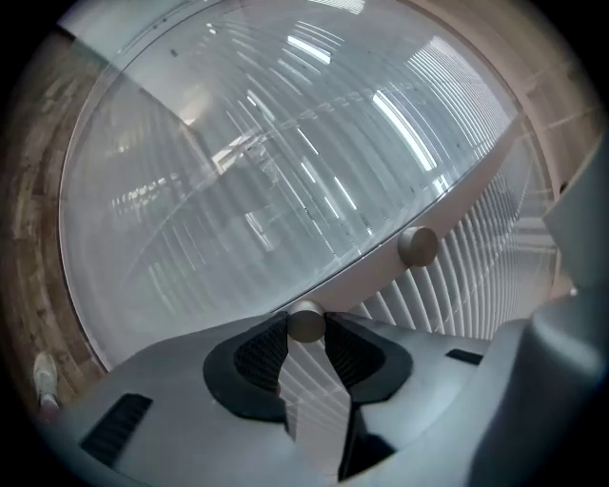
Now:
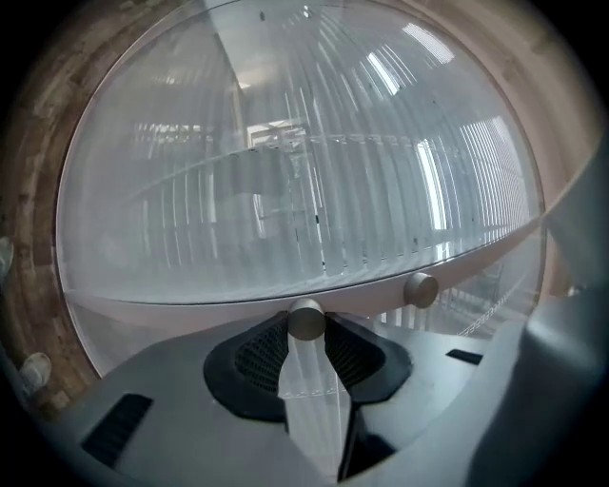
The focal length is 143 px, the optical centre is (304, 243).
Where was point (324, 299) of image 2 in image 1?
[316, 293]
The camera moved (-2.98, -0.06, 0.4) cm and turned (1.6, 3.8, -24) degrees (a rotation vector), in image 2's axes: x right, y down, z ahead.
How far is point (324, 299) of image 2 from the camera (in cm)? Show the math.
Same point in image 1: (316, 293)
Lens distortion: small
Corrected for the turn = (316, 293) rotated by (-1.6, -3.8, 24) degrees = (284, 296)
Shift in x = 284 − 324 = -40 px
Pixels from centre = 284 − 304 = -20 px
Depth = (focal length × move right − pixels from centre × move ahead) ÷ shift = (143 × (-2.98) − (-20) × 0.4) ÷ (-40) = (-426.14 − (-8)) ÷ (-40) = -418.14 ÷ (-40) = 10.5 cm
